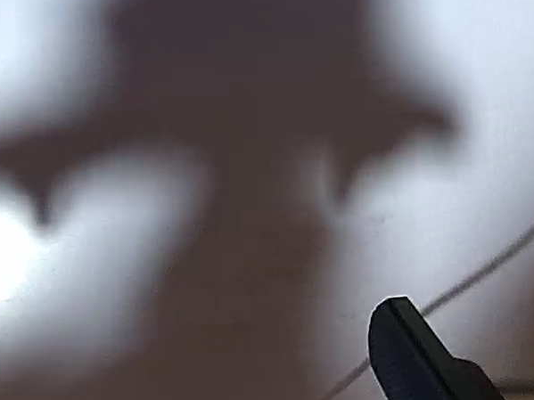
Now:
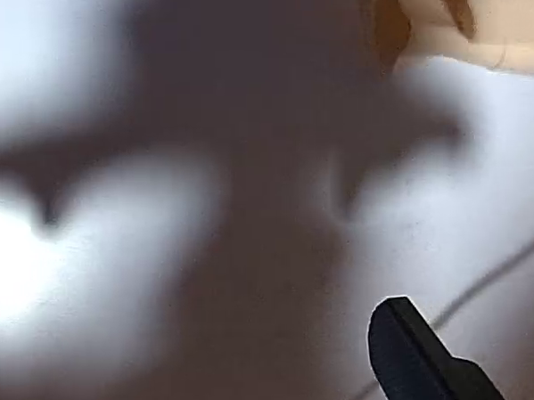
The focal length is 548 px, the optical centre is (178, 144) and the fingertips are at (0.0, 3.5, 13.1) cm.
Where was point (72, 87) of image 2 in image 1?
[53, 82]
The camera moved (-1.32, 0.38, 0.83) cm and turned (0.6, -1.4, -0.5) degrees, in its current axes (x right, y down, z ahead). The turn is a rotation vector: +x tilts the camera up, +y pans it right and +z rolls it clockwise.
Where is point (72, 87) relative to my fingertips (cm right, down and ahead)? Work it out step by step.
Same point in image 1: (53, 82)
Lens distortion: too large to triangulate
Estimated depth ≈ 16.6 cm
Right of the camera = (x - centre x) × depth / focal length = (72 - 178) × 16.6 / 548 = -3.2 cm
Down from the camera = (y - centre y) × depth / focal length = (87 - 144) × 16.6 / 548 = -1.7 cm
From the fingertips = (right, down, depth) - fingertips = (-3.2, -1.7, 16.6) - (0.0, 3.5, 13.1) = (-3.2, -5.2, 3.5) cm
Between the fingers? no
